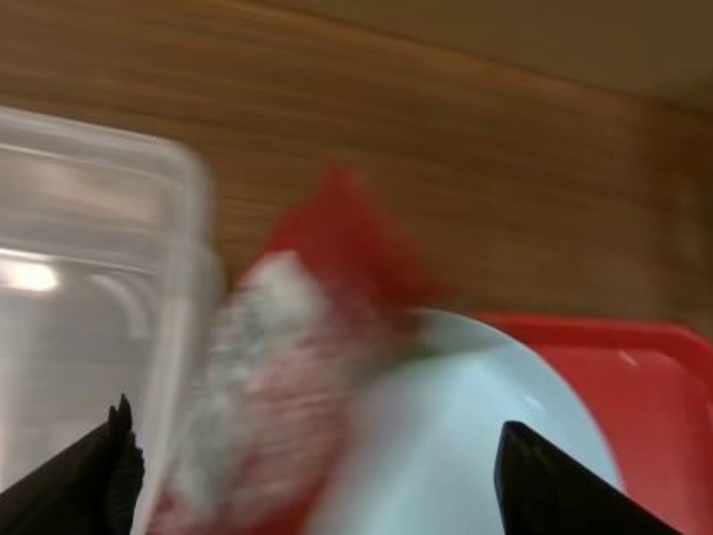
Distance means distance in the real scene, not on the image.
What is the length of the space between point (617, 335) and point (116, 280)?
0.273 meters

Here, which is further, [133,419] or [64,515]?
[133,419]

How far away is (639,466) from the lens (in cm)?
30.4

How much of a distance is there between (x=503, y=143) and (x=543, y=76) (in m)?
0.076

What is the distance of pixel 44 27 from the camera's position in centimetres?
29.8

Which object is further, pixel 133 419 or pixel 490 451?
pixel 490 451

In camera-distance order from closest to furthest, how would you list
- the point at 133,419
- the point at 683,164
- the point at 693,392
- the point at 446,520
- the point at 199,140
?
the point at 133,419 → the point at 446,520 → the point at 199,140 → the point at 693,392 → the point at 683,164

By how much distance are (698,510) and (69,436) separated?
32.1 cm

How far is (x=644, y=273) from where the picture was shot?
36.0cm

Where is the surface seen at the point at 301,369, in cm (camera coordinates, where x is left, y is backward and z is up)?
(2.7, -26.5, -4.9)

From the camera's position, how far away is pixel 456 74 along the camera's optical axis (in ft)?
1.235

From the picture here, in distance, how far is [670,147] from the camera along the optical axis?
410mm

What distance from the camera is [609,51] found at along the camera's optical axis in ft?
1.242

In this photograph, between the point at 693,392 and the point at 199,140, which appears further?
the point at 693,392

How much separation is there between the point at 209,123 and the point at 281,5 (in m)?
0.105

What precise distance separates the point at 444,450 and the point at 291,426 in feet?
0.255

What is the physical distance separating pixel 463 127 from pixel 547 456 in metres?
0.307

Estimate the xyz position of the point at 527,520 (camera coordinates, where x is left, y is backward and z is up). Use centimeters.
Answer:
(-2.6, -8.7, -3.9)

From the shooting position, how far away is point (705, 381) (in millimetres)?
334

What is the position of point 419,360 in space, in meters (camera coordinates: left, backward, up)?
(-0.031, -0.283, -0.048)

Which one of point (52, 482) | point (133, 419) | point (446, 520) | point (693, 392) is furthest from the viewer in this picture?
point (693, 392)

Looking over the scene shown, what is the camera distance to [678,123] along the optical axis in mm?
422

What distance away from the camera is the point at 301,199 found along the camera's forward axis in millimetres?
308
